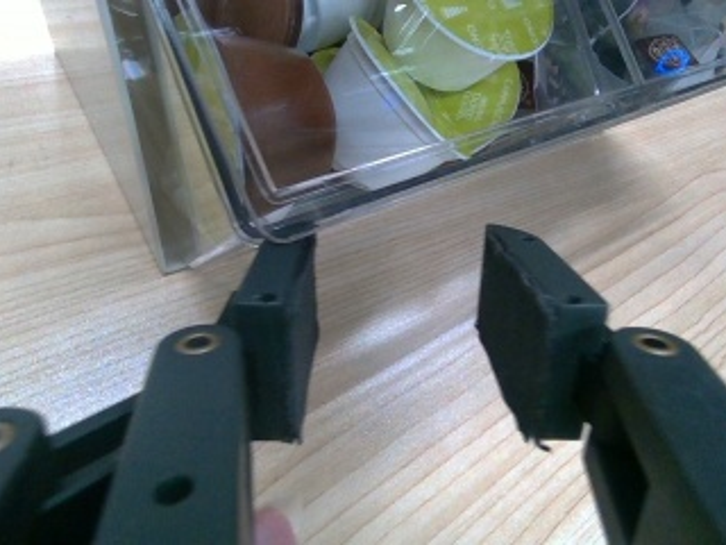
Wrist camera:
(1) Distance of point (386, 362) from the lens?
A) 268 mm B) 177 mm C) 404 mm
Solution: B
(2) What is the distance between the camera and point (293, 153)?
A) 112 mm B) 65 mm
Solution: A
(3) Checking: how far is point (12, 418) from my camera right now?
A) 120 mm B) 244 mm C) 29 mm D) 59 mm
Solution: D
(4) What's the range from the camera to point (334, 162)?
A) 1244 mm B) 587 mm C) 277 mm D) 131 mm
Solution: D
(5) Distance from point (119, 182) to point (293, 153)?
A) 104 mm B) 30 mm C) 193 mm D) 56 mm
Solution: A
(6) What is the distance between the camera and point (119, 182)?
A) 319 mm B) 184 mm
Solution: B
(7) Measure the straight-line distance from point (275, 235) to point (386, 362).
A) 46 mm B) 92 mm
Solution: B
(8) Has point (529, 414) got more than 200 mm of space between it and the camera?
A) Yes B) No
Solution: B
